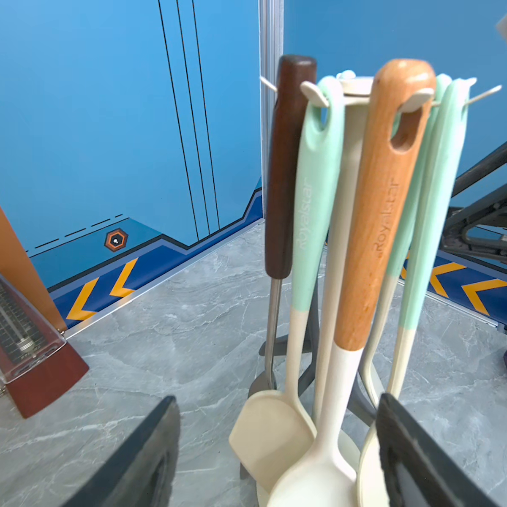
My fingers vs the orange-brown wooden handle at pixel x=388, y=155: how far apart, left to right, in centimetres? My estimate is 4.1cm right.
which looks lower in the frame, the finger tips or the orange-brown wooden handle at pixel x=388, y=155 In the frame, the finger tips appear lower than the orange-brown wooden handle at pixel x=388, y=155.
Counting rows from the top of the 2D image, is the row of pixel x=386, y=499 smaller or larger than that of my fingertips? The row number is larger for pixel x=386, y=499.
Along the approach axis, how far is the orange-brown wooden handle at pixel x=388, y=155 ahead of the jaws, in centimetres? 4.8cm.
